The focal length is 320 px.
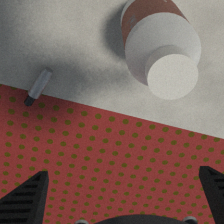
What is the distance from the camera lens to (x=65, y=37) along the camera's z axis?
294 mm

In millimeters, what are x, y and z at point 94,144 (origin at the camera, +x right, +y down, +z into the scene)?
(-21, 36, 362)

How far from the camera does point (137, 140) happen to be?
14.17 inches

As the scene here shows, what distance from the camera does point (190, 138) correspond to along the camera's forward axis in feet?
1.181

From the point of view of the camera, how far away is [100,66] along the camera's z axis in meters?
0.310

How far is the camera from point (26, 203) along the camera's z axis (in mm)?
130

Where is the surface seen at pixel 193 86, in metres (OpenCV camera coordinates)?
(0.049, -0.015, 0.193)

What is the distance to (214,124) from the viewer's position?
0.350 m

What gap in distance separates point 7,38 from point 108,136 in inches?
5.82

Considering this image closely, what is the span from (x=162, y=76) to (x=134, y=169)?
215mm

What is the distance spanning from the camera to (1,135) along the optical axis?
35.3 centimetres

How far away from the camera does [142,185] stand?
39.9cm

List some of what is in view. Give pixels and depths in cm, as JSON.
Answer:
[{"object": "plug", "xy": [38, 85], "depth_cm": 30.6}, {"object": "bottle", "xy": [160, 46], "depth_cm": 19.5}]
